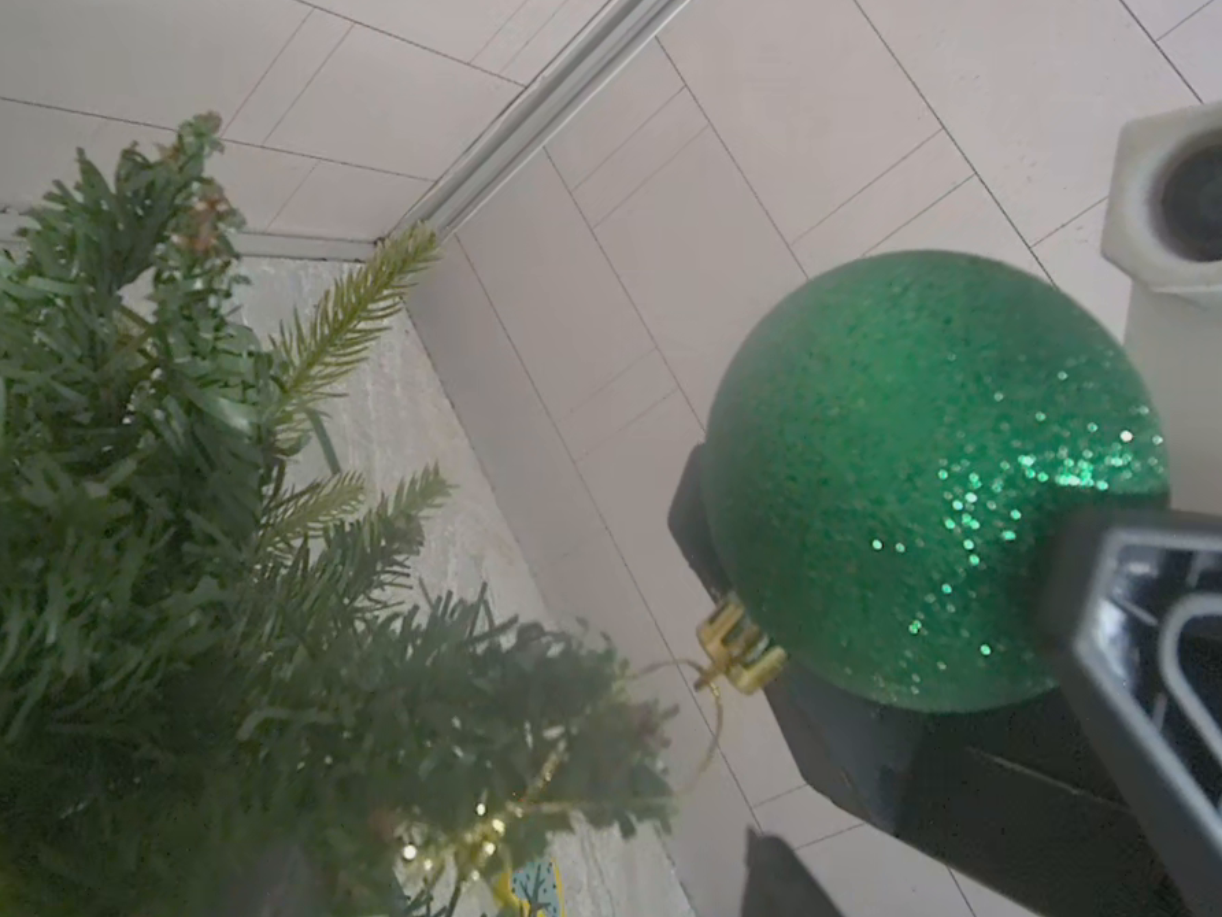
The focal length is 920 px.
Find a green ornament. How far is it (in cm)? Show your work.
Position in the image: (928, 402)
Edges: (804, 662), (1042, 281)
Span in the image = √((1042 − 804)² + (662 − 281)²) = 449 px
Actual span ≈ 5.3 cm
Distance from the camera = focal length × actual span / span in the image = 920 × 5.3 / 449 = 10.9 cm
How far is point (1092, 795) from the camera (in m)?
0.159
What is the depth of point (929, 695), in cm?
11.4
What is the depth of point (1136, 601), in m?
0.102
